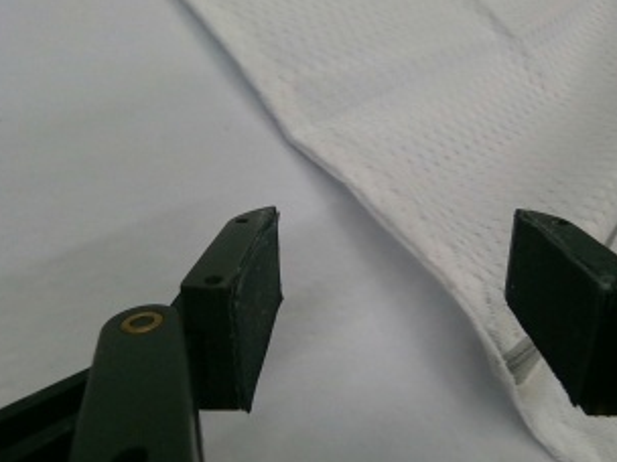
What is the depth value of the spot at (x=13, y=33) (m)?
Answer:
0.159 meters.
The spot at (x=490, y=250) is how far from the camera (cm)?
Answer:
The depth is 16.4 centimeters.
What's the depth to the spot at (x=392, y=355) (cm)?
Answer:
Roughly 13.9 centimeters from the viewpoint.
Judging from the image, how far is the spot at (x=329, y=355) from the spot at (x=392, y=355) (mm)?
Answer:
Approximately 21 millimeters.
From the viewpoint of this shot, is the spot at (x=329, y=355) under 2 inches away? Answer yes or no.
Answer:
No.
